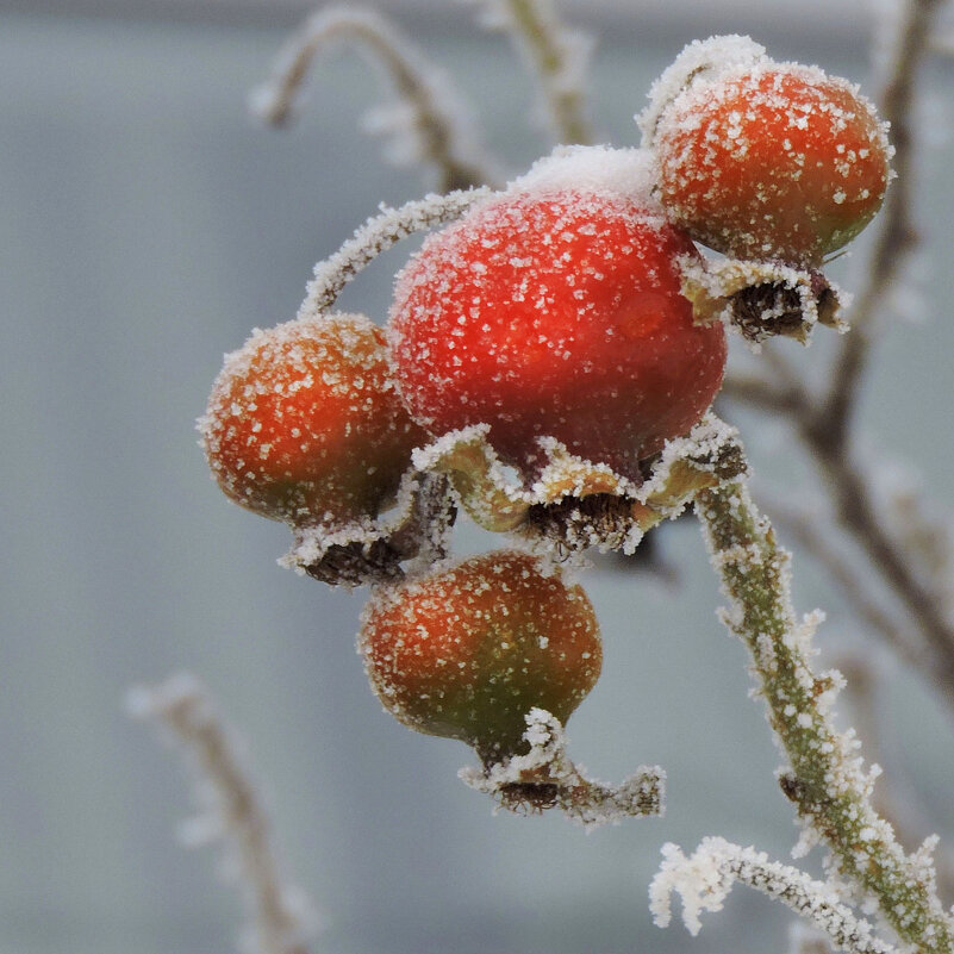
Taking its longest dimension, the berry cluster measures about 1.5 inches.
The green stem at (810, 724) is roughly 0.1 inches across.
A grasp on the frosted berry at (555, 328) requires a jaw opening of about 0.7 inches.
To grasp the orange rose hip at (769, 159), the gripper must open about 0.5 inches.
